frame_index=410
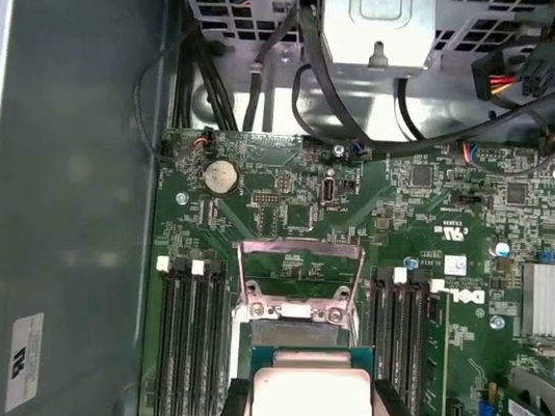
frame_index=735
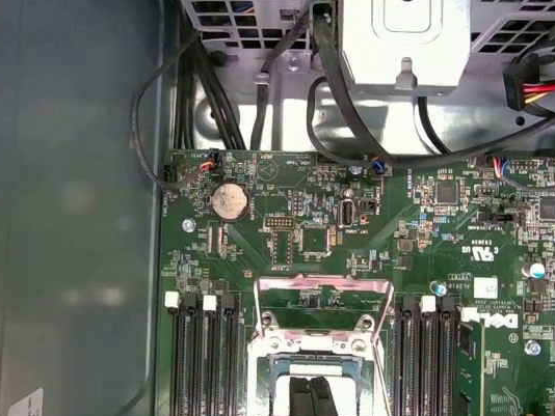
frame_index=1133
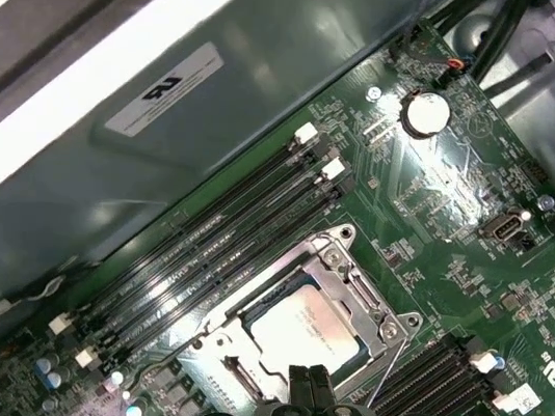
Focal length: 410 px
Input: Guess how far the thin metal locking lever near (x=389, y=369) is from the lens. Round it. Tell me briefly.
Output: 20 cm or so.
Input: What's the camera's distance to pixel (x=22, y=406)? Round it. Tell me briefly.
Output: Approximately 21 cm.
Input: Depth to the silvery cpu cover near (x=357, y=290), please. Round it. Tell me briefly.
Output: Around 20 cm.
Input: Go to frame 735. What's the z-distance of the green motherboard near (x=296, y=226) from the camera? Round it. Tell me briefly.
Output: Roughly 23 cm from the viewpoint.
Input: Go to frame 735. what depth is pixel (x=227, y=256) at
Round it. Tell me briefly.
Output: 23 cm, roughly.
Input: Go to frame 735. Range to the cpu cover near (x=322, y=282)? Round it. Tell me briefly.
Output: 23 cm.
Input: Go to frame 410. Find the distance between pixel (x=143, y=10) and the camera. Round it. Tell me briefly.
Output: 22 cm or so.
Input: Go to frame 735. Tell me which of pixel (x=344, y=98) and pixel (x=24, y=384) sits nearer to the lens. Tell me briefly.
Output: Going with pixel (x=24, y=384).
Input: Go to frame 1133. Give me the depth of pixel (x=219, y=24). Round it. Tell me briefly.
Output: Somewhere near 8 cm.
